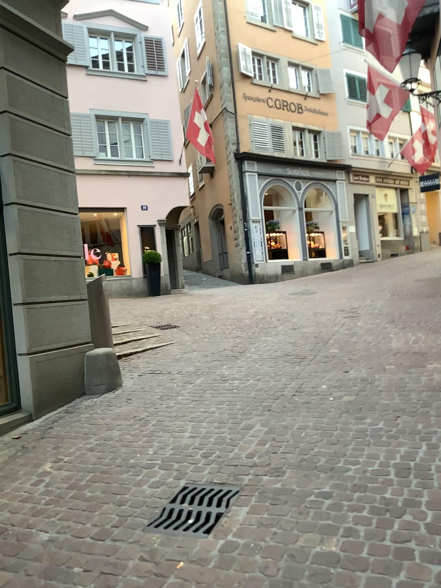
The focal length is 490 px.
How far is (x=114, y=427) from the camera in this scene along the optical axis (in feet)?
13.3

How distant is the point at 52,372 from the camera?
491cm

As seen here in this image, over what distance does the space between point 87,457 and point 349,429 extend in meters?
1.87

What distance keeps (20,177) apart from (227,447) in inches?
127

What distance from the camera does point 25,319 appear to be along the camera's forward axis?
460 cm

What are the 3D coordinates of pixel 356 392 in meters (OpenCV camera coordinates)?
(1.17, 0.90, 4.16)

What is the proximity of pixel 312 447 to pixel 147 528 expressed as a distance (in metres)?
1.21

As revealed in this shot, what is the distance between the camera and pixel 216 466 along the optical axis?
10.2ft

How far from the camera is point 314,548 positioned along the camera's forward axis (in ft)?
6.93

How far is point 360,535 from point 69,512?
159cm

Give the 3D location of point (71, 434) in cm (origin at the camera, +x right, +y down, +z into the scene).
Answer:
(-123, 121, 402)

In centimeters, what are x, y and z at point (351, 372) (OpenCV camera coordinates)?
(131, 84, 483)

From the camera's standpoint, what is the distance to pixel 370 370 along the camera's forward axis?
15.8 ft

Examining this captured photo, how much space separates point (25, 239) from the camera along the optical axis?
467 cm

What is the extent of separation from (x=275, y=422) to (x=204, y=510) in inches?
49.5

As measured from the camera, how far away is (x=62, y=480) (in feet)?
10.4

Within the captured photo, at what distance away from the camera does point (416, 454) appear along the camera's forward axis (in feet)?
9.36
